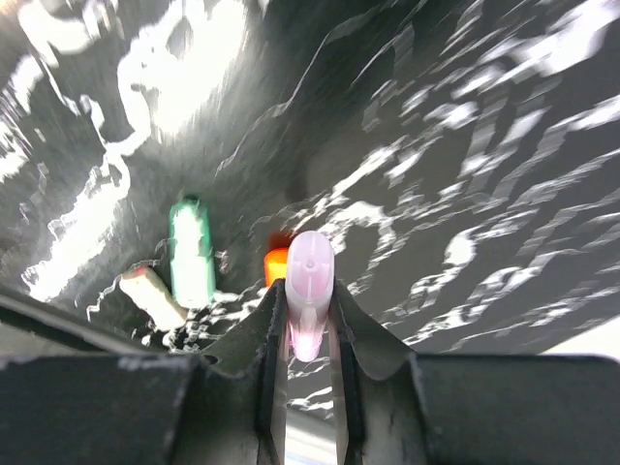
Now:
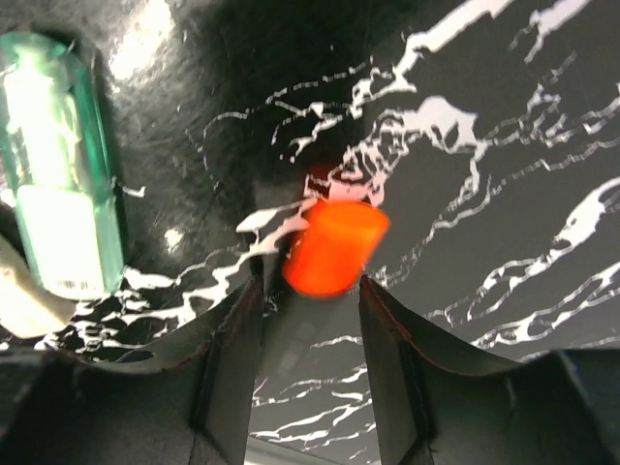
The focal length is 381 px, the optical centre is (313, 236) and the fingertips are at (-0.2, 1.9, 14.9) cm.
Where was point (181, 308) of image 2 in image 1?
[241, 312]
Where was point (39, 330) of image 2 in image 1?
[172, 325]
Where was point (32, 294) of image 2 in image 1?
[172, 305]
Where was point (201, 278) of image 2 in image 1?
[252, 294]
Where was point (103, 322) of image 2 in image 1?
[200, 322]
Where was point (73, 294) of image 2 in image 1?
[189, 305]
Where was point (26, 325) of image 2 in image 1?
[165, 323]
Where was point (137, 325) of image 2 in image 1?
[217, 324]
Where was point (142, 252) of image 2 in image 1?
[223, 282]
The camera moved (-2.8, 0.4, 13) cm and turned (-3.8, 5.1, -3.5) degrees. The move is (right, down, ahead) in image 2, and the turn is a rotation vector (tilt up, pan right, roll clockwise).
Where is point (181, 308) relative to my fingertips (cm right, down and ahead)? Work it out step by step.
In image 1: (241, 312)
Lens distortion: small
With the camera's turn undone = (241, 312) rotated by (3.8, -5.1, 3.5) degrees = (202, 282)
Disparity in y = 282 - 308 = -26 px
Pixels from centre = 282 - 236 = 46 px
Depth = (focal length * move down - pixels from centre * move ahead) / disparity = (381 * 0.4 - 46 * 13) / (-26) = (152.4 - 598) / (-26) = -445.6 / (-26) = 17.1 cm
Right of the camera = (x - centre x) * depth / focal length = (181 - 313) * 17.1 / 381 = -5.9 cm
Down from the camera = (y - centre y) * depth / focal length = (308 - 236) * 17.1 / 381 = 3.2 cm
Offset = (right, down, depth) - fingertips = (-5.9, 3.2, 17.1) - (-0.2, 1.9, 14.9) = (-5.7, 1.3, 2.2) cm
Between the fingers? no
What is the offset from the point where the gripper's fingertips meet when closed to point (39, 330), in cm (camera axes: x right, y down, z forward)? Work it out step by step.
In image 1: (172, 325)
Lens distortion: small
With the camera's turn undone = (172, 325) rotated by (3.8, -5.1, 3.5) degrees = (130, 292)
Disparity in x = 130 - 39 = 91 px
Pixels from centre = 130 - 313 = -183 px
Depth = (focal length * move right - pixels from centre * move ahead) / disparity = (381 * (-2.8) - (-183) * 13) / 91 = (-1066.8 - (-2379)) / 91 = 1312.2 / 91 = 14.4 cm
Right of the camera ~ -10.5 cm
Down from the camera ~ 3.6 cm
Offset = (right, down, depth) - fingertips = (-10.5, 3.6, 14.4) - (-0.2, 1.9, 14.9) = (-10.3, 1.7, -0.5) cm
Between the fingers? no
